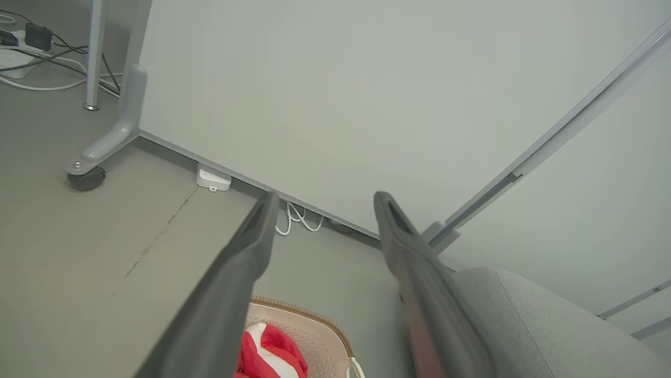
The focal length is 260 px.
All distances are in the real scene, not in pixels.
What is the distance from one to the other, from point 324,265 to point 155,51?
2.275ft

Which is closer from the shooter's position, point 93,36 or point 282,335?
point 282,335

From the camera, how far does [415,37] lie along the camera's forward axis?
0.549m

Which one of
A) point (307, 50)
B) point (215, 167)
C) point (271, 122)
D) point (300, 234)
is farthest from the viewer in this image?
point (300, 234)

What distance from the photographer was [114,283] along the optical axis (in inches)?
18.06

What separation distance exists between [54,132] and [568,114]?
1.320 meters

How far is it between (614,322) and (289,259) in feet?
5.511

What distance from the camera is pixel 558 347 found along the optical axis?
441mm

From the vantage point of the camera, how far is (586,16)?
52.0cm

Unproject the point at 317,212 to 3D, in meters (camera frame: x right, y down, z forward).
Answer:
(-0.060, 0.103, 0.839)

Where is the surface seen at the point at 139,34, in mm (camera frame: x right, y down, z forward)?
(-424, -318, 532)

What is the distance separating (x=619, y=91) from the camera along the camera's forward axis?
606 mm

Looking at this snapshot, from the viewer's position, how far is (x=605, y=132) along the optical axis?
67.3cm

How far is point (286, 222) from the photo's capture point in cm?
81.0

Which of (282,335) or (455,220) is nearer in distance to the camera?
(282,335)

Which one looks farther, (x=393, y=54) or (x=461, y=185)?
(x=461, y=185)

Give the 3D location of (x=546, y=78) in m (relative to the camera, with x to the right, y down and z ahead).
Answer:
(0.507, -0.248, 0.599)

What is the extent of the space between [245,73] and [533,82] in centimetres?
68.7

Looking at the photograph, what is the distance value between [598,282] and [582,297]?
0.117 metres

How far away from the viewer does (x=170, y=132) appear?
0.667m

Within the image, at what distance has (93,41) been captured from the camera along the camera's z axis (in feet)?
2.041

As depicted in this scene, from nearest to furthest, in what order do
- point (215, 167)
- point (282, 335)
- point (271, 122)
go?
point (282, 335)
point (271, 122)
point (215, 167)

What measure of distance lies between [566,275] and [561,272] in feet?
0.142
